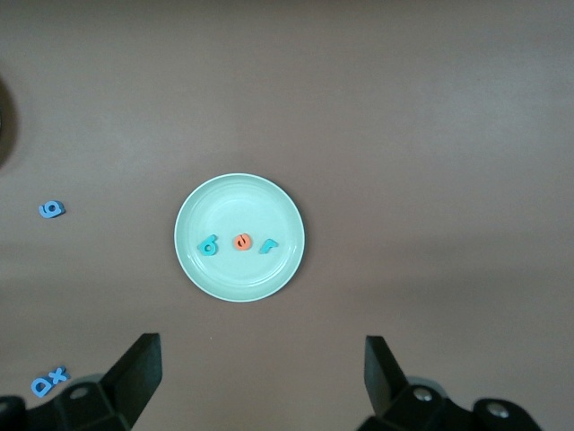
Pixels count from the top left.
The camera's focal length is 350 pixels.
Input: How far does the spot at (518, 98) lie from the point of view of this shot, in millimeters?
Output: ~528 millimeters
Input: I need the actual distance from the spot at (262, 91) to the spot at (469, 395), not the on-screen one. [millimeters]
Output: ~605 millimeters
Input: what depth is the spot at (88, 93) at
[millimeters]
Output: ~533 millimeters
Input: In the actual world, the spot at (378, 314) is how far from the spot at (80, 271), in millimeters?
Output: ~493 millimeters
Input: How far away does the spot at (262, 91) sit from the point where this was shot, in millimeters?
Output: ~531 millimeters
